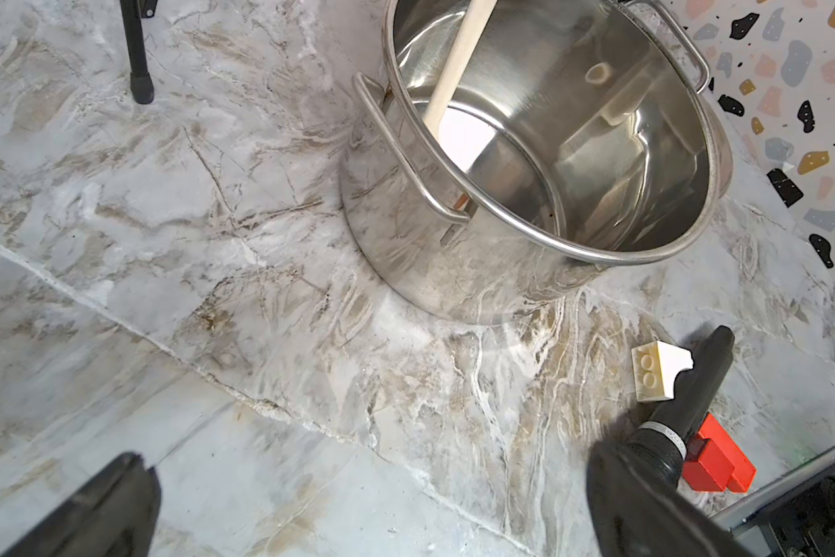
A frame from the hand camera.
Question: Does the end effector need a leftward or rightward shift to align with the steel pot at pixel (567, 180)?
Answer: right

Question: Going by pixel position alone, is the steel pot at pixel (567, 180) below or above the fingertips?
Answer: above

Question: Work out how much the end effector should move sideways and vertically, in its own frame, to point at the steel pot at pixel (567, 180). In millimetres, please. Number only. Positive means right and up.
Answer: 207, -90

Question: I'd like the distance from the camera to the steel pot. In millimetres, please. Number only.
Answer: 473

